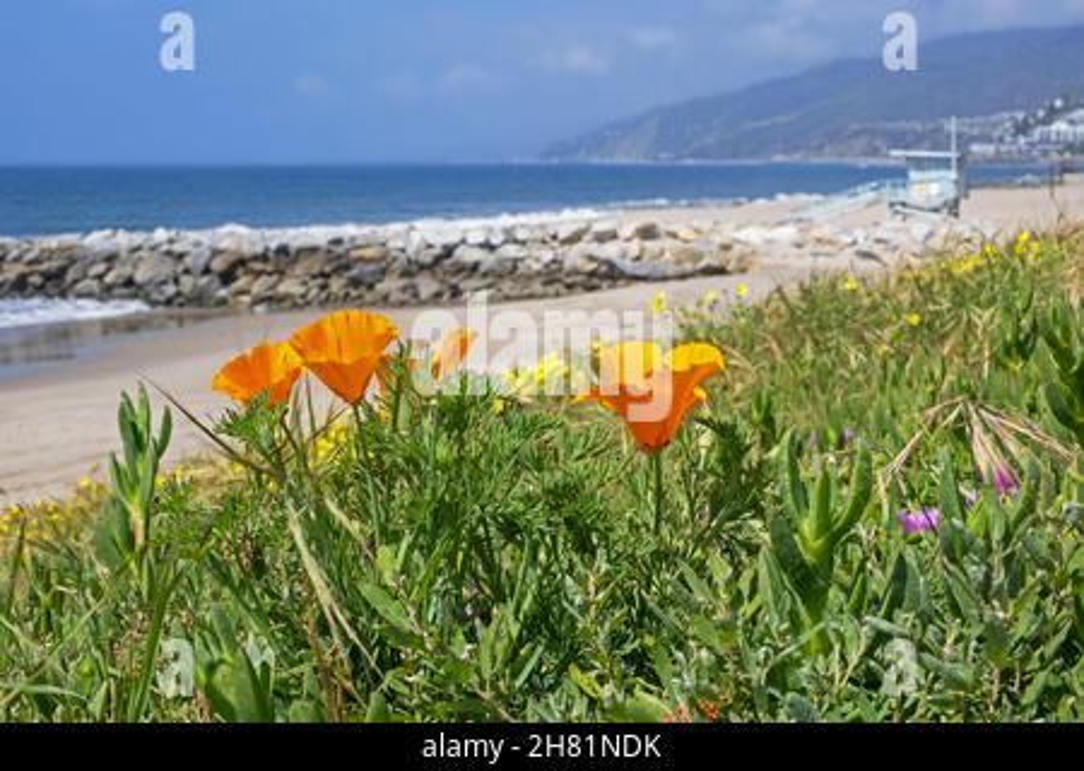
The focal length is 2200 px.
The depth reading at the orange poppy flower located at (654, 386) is 36.5 inches.
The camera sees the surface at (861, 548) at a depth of 39.2 inches.
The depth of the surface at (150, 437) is 39.3 inches.
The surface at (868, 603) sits 36.5 inches from the camera.
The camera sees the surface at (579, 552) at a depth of 38.5 inches.
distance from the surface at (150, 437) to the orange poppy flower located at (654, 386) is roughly 9.3 inches
